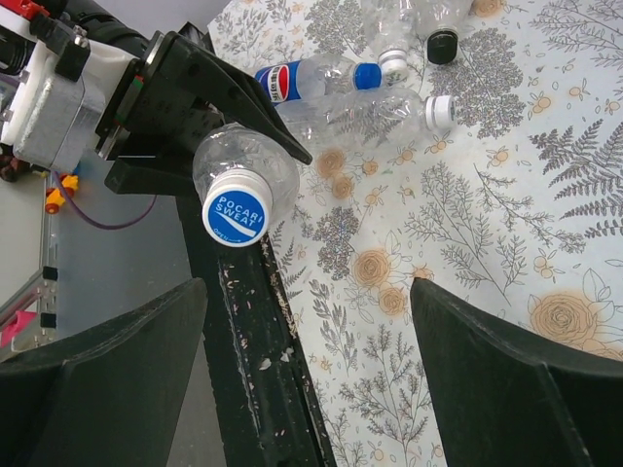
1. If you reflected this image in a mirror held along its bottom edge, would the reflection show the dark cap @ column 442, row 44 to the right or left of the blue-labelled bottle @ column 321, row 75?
Right.
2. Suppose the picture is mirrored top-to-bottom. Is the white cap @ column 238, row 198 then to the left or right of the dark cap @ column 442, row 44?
Left.
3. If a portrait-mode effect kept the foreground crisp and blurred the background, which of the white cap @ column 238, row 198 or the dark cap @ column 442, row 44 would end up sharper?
The white cap.
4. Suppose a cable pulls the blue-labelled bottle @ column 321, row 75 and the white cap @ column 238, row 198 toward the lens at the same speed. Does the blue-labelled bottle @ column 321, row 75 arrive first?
No.
